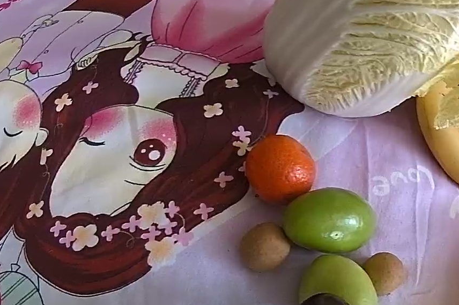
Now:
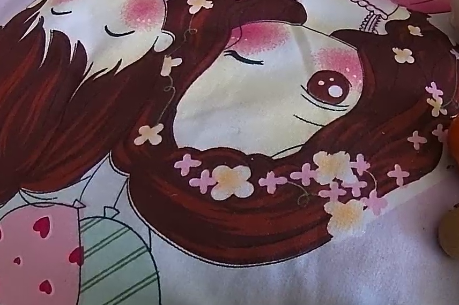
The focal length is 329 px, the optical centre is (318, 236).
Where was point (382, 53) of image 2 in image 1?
[194, 113]
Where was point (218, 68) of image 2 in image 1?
[76, 152]
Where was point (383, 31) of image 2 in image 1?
[200, 92]
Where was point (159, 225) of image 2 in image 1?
[43, 273]
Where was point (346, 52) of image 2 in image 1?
[163, 121]
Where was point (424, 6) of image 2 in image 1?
[252, 55]
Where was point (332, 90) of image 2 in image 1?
[152, 155]
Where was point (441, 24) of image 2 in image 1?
[262, 68]
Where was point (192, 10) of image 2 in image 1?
[58, 108]
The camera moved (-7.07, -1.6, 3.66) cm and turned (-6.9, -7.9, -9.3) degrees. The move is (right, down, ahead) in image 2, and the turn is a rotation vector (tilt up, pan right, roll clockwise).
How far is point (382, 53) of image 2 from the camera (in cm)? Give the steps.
Same point in image 1: (194, 113)
Lens distortion: too large to triangulate
Depth: about 15.1 cm
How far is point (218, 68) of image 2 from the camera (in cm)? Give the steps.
Same point in image 1: (76, 152)
Lens distortion: too large to triangulate
Depth: about 13.2 cm
